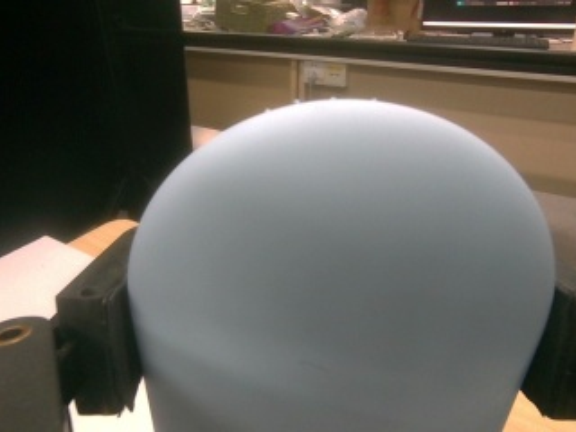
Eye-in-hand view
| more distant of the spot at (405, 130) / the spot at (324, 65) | The spot at (324, 65). |
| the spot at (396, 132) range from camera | 6.7cm. |
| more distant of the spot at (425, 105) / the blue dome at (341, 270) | The spot at (425, 105). |
